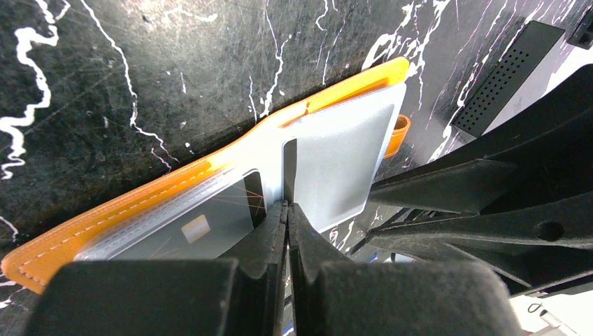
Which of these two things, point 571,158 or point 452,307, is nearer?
point 452,307

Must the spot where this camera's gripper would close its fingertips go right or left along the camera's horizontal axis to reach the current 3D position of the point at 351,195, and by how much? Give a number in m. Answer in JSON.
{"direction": "right", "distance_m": 0.036}

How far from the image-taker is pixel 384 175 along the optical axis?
0.23 m

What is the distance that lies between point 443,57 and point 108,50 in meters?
0.17

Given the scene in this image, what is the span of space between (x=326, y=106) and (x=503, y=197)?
0.433ft

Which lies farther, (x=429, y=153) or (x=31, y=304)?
(x=429, y=153)

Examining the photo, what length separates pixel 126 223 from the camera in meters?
0.09

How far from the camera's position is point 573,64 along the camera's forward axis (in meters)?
0.46

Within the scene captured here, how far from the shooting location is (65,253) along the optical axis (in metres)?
0.08

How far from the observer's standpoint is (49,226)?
80 mm

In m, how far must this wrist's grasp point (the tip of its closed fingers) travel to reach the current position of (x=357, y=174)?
0.04

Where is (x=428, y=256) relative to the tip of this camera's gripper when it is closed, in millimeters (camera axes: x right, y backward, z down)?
(78, -17, 30)

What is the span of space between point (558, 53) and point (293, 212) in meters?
0.30

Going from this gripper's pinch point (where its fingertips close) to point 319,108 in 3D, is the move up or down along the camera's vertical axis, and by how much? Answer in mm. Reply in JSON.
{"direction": "up", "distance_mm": 42}

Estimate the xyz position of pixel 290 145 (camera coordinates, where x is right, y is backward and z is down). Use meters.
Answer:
(0.000, -0.115, -0.010)

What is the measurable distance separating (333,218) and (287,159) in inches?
2.87

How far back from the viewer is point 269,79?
3.91 inches

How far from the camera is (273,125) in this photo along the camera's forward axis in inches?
4.25

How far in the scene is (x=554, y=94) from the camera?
14.1 cm

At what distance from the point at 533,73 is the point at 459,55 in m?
0.11

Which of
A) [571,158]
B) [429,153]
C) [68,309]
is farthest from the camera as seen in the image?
[429,153]

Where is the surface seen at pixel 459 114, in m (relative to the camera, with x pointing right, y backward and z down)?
(0.151, -0.268, -0.050)

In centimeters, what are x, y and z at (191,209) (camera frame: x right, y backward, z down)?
(-3.1, -9.5, 1.2)

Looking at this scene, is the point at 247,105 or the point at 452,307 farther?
the point at 247,105

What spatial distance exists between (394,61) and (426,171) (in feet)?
0.22

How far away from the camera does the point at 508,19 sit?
209mm

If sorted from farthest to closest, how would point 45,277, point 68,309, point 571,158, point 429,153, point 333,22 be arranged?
point 429,153, point 571,158, point 333,22, point 45,277, point 68,309
